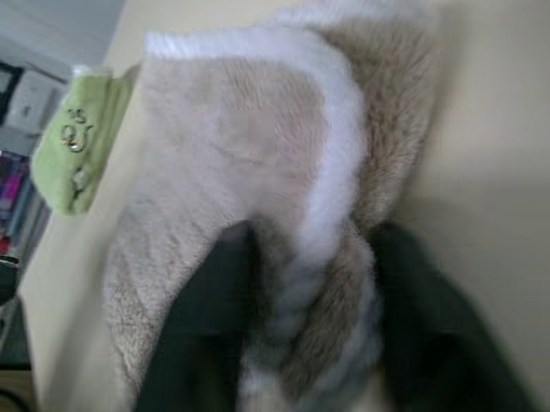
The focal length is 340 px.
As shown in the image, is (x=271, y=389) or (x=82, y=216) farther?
(x=82, y=216)

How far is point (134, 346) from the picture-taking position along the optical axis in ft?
0.40

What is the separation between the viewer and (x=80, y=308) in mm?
298

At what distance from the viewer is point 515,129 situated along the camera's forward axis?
0.08 m

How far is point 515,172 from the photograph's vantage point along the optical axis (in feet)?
0.24

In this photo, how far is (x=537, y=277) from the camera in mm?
67

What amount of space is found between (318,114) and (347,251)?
0.03 metres

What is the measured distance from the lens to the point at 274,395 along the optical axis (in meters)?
0.08

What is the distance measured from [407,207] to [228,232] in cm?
4.3

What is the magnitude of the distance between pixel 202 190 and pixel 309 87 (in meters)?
0.05

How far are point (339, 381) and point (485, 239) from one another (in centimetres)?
4.5

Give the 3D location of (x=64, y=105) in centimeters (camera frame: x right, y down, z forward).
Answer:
(-22.9, -11.2, 37.3)

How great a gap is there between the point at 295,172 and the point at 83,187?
0.34 meters

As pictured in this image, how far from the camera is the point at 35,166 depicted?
403 mm

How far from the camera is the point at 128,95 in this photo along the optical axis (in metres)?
0.36

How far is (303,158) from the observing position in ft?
0.28

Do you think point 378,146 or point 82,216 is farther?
point 82,216

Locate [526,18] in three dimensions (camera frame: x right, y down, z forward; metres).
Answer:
(0.060, -0.044, 0.079)

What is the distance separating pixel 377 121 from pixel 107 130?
0.35 metres

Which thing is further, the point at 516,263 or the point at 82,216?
the point at 82,216

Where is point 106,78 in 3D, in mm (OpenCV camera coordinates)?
(-173, -134, 354)
